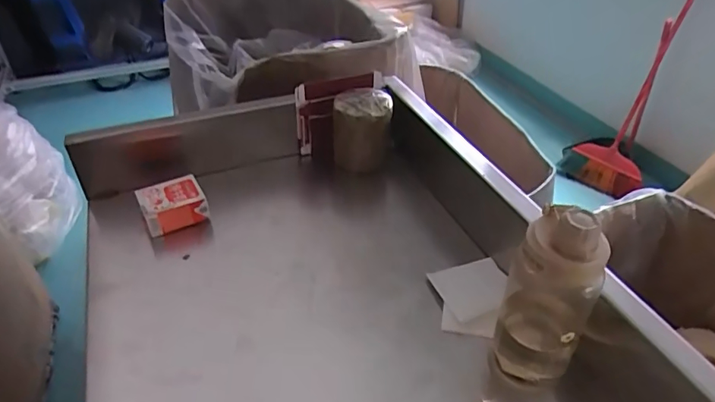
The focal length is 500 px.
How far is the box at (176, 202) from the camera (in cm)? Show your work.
Opposite edges: (143, 215), (204, 194)
Actual span ≈ 9.3 cm
Apparent span = √((204 − 143)² + (215 − 194)²) = 65 px
Distance from the camera = focal length × actual span / apparent span = 500 × 9.3 / 65 = 71.5 cm
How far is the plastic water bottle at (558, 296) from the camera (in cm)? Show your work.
Opposite edges: (584, 209), (509, 382)
Actual span ≈ 18.1 cm
Apparent span = √((584 − 509)² + (382 − 209)²) = 189 px
Distance from the camera = focal length × actual span / apparent span = 500 × 18.1 / 189 = 47.9 cm
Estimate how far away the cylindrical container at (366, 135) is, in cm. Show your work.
Opposite edges: (363, 88), (363, 173)
Actual span ≈ 13.7 cm
Apparent span = 173 − 88 = 85 px
Distance from the camera = focal length × actual span / apparent span = 500 × 13.7 / 85 = 80.6 cm
